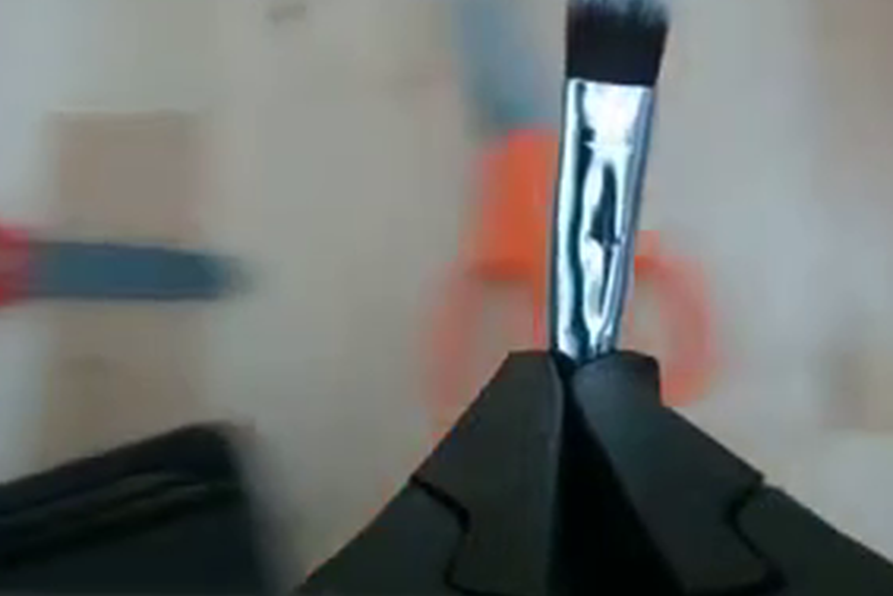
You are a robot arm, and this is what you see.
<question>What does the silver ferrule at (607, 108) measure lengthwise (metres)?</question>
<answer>Looks like 0.027 m.</answer>
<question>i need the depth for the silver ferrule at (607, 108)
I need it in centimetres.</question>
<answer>Around 10.0 cm.</answer>
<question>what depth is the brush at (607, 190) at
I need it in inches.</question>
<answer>It's about 4.0 in away.</answer>
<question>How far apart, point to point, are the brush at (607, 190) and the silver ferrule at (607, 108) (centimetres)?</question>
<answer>They're about 0.8 cm apart.</answer>
